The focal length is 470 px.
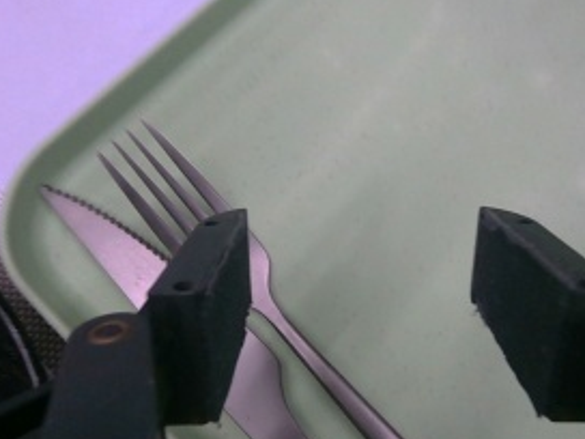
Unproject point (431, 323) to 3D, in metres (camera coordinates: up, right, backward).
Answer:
(-0.034, 0.045, -0.150)

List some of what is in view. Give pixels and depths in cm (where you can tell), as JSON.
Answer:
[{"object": "knife", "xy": [102, 244], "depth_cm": 16.1}, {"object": "fork", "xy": [194, 211]}, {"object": "green tray", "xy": [474, 104], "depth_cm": 17.2}]

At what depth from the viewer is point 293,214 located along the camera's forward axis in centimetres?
16.3

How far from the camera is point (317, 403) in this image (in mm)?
145

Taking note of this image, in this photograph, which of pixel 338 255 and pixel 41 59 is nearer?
pixel 338 255

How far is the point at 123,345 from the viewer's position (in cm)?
6.4

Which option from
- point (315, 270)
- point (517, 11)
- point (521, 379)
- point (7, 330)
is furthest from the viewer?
point (517, 11)

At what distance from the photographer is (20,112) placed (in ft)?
0.593

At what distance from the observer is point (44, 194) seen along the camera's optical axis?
16.4cm

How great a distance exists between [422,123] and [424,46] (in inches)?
1.37

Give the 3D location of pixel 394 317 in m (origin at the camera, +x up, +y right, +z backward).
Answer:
(-0.032, 0.034, -0.151)

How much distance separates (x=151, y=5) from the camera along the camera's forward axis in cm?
19.4

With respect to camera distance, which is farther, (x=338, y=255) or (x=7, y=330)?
(x=338, y=255)

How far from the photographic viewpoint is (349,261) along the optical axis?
0.157 meters

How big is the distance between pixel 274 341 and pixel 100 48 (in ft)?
0.437

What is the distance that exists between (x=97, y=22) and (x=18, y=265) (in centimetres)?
10.2

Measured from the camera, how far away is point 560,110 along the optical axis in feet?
0.557
